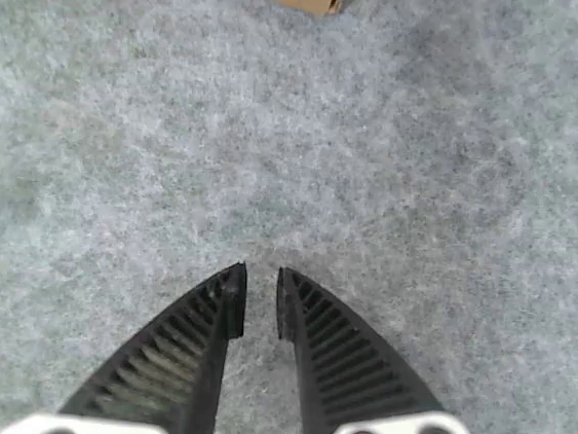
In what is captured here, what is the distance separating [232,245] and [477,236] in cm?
7.6

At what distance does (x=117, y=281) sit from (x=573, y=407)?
145 millimetres

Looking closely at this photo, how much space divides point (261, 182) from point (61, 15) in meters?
0.08

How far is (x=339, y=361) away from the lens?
9.6 centimetres

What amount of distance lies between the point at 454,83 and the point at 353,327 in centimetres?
8.8

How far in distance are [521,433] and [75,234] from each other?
14.6 cm

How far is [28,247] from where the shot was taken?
0.13m

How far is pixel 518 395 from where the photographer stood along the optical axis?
143 mm

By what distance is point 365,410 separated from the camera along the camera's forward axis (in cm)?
8.3

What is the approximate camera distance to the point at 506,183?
5.76 inches

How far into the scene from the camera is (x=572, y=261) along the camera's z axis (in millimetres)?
147

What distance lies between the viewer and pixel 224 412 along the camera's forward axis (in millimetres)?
135

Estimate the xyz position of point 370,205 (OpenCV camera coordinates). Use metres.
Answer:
(0.025, -0.004, 0.142)

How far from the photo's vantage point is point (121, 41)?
5.53 inches

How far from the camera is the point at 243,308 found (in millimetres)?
122

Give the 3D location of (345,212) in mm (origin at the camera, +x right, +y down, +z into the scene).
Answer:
(17, -1, 142)

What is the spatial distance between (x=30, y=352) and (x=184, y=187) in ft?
0.21

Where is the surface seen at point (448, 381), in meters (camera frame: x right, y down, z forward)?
(0.048, 0.050, 0.141)
